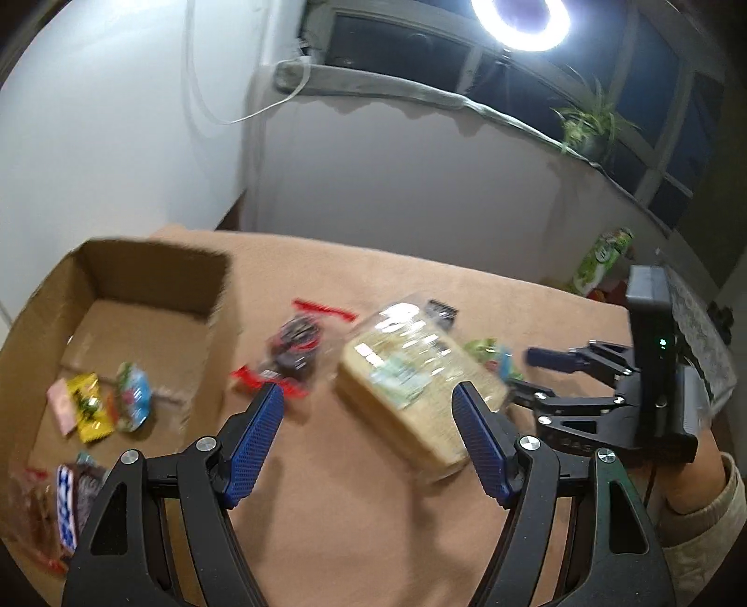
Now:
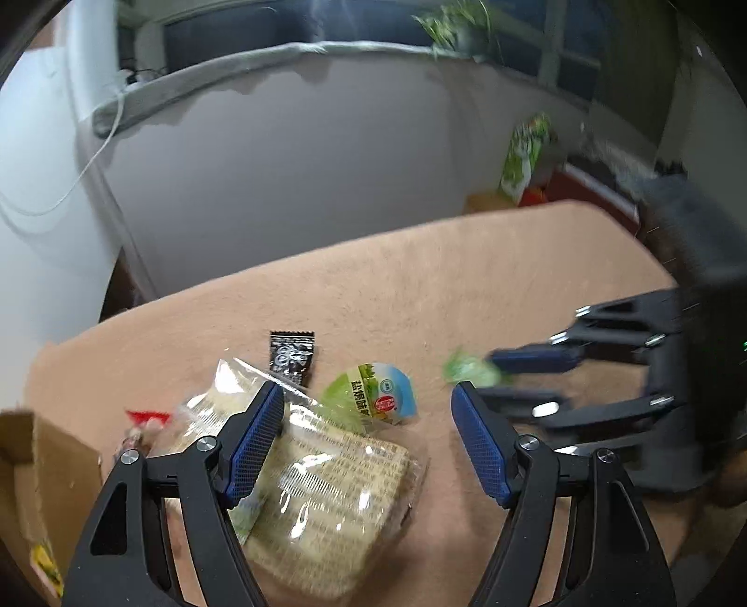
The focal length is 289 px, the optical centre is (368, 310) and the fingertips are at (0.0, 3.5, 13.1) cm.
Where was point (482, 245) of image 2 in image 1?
[556, 310]
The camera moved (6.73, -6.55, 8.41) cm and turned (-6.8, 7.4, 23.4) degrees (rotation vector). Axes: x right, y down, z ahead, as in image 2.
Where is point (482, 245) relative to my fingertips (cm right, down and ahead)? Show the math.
Match in image 1: (556, 310)
Lens distortion: too large to triangulate
Estimated depth ≈ 25.1 cm
Right of the camera ≈ 10.7 cm
Down from the camera ≈ -6.1 cm
From the fingertips = (right, down, depth) - fingertips = (10.7, -6.1, 25.1) - (0.0, 3.5, 13.1) = (10.7, -9.6, 12.0) cm
Is that point where the fingertips would close? no
